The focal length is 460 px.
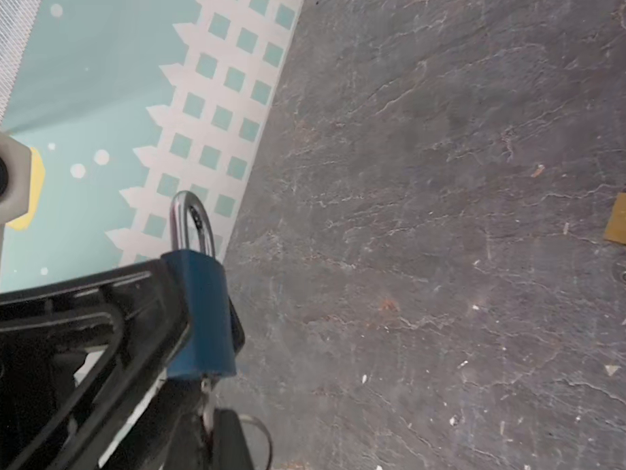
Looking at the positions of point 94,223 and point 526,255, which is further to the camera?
point 94,223

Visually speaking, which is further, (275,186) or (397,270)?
(275,186)

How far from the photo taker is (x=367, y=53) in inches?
19.43

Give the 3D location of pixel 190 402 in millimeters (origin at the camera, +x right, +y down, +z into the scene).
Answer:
(-31, 39, 115)

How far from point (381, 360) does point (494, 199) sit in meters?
0.140

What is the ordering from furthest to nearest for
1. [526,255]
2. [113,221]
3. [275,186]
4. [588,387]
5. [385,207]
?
[113,221] > [275,186] > [385,207] > [526,255] > [588,387]

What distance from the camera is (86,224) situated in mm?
602

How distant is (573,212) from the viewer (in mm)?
306

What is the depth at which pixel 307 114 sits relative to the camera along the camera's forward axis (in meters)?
0.557

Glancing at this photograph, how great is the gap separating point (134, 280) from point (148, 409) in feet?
0.131

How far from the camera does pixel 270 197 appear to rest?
578mm

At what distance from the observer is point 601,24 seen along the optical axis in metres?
0.316

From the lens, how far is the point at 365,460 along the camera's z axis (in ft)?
1.235

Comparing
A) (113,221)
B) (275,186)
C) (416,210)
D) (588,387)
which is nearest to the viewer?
(588,387)

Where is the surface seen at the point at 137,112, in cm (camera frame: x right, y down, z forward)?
(-25.3, -16.6, 61.2)

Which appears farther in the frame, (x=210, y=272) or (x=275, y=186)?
(x=275, y=186)

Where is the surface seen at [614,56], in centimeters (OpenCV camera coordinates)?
(17.1, -10.0, 30.6)

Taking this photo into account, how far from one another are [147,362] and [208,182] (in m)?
0.628

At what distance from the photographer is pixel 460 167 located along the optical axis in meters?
0.372

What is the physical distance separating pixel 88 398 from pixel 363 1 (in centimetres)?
52.6

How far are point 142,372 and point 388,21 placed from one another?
0.466 meters

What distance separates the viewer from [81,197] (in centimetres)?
59.1

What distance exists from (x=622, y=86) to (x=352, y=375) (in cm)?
25.8
